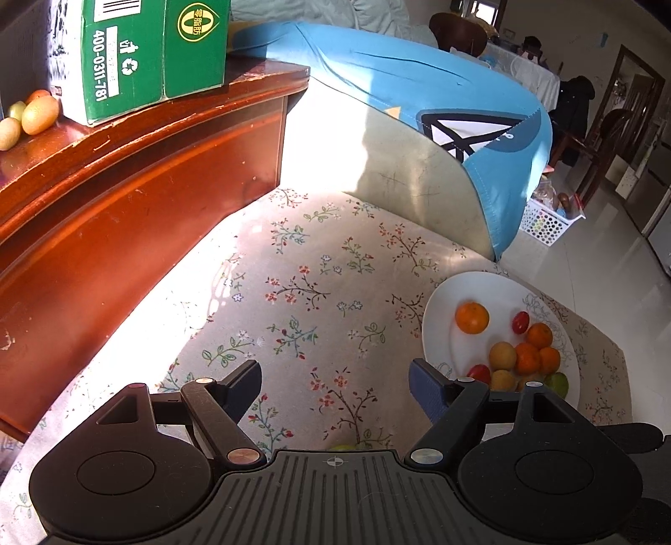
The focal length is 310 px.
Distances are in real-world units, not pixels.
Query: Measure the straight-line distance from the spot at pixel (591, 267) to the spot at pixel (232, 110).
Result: approximately 1.562 m
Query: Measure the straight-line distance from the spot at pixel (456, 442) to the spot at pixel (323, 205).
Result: approximately 0.351 m
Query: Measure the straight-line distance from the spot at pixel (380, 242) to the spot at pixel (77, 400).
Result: approximately 0.349 m
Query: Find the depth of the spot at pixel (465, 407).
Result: approximately 0.083 m
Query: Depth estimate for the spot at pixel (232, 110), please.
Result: approximately 0.235 m
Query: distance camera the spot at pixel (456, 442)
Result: approximately 0.062 m
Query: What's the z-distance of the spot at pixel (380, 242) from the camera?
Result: approximately 0.356 m
